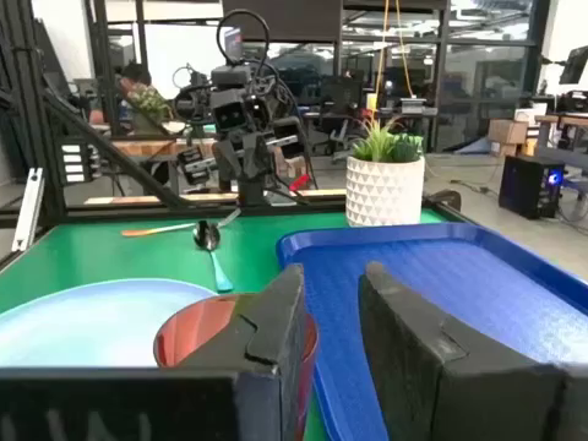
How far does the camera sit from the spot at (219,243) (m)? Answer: 0.635 meters
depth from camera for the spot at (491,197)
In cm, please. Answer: 410.2 centimeters
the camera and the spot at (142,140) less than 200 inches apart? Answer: Yes
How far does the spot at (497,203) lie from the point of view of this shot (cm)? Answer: 388.4 centimeters
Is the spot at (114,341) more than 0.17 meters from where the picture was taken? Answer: Yes
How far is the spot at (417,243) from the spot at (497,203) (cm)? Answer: 373.4 centimeters
